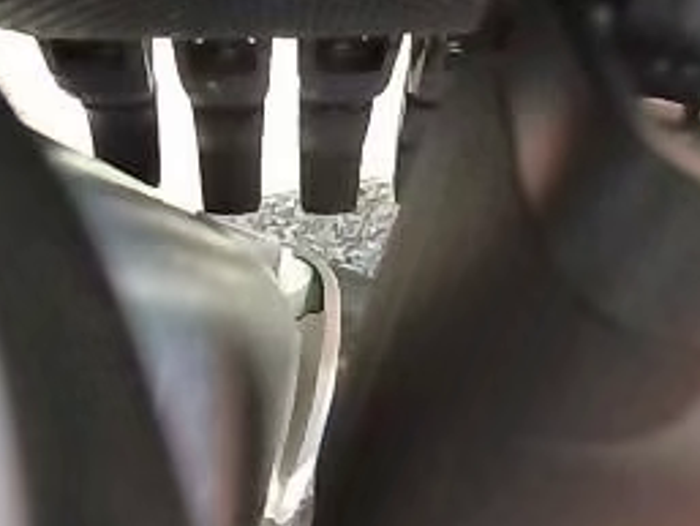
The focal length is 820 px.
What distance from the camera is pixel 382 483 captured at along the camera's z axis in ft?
0.253

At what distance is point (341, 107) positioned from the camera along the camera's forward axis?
5.30 inches

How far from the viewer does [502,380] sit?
66 millimetres

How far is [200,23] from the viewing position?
8.4cm

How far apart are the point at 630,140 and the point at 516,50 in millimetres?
14

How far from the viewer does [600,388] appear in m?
0.062

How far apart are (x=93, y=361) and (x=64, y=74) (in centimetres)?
7.2

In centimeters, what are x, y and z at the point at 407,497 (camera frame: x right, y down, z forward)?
(0.5, 2.1, 7.5)

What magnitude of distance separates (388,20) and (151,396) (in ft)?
0.139

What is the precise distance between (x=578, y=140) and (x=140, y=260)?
0.039m

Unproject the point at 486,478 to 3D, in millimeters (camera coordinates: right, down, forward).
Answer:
(11, 18, 70)

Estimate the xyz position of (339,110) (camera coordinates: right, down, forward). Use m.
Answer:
(-0.002, -0.025, 0.135)

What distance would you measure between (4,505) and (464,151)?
4.6cm

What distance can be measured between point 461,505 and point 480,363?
0.013 meters

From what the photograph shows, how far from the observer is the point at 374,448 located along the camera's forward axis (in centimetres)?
7.8

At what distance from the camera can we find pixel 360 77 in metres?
0.121

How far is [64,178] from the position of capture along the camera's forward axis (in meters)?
0.068

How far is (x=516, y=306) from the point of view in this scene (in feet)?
0.208

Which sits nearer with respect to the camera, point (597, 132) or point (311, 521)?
point (597, 132)
